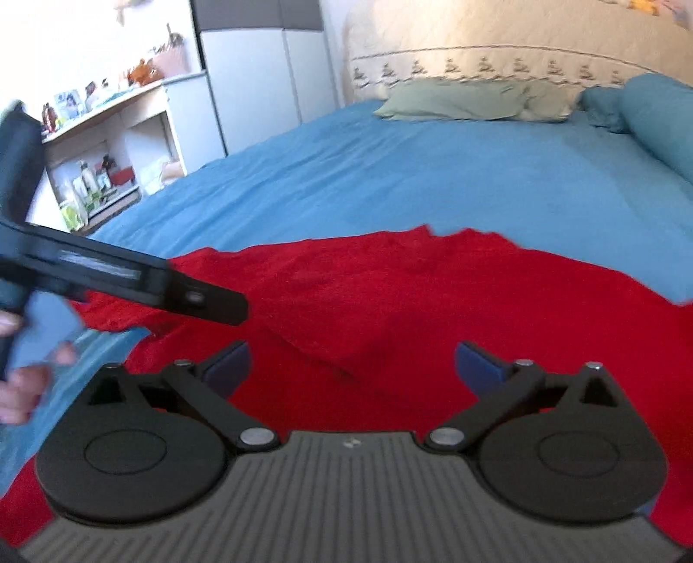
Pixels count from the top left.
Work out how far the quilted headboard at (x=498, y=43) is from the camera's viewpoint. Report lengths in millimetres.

Maybe 957 millimetres.

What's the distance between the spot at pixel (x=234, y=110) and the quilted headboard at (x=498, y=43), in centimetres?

They're about 108.9 centimetres apart.

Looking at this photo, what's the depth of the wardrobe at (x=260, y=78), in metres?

About 1.142 metres from the camera.

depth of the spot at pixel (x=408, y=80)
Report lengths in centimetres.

I'd estimate 119.3 centimetres.

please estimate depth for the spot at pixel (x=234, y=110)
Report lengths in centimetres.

The spot at pixel (x=234, y=110) sits about 105.5 centimetres away.

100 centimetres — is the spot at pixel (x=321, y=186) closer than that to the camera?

Yes.

